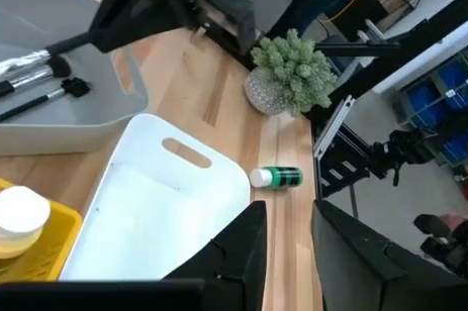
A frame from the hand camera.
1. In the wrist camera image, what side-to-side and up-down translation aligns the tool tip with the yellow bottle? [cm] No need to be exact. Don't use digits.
fifteen centimetres left, four centimetres down
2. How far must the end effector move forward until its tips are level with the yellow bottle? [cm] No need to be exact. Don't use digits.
five centimetres
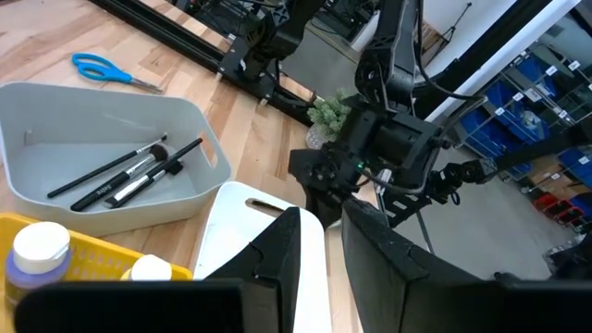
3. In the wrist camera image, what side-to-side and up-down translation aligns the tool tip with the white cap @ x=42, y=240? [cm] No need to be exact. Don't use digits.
seventeen centimetres left, five centimetres down
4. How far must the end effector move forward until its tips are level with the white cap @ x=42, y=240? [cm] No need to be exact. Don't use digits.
six centimetres
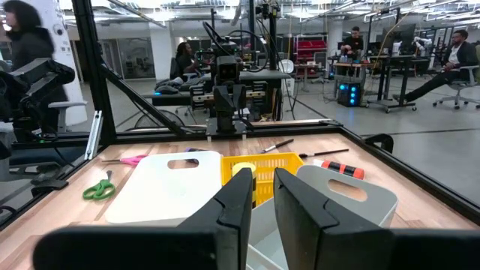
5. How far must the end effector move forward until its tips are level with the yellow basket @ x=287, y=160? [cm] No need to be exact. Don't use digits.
thirty-five centimetres
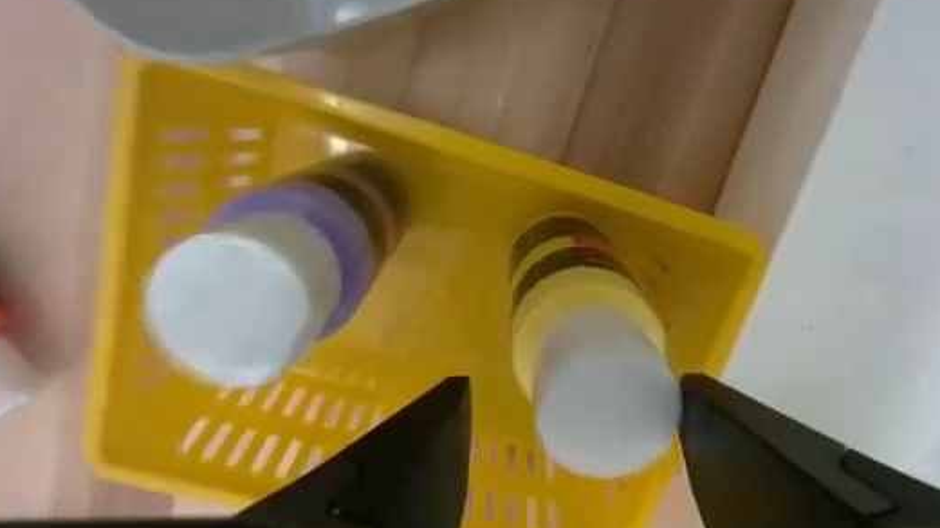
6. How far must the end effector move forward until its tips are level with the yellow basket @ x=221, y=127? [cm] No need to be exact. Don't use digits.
seven centimetres
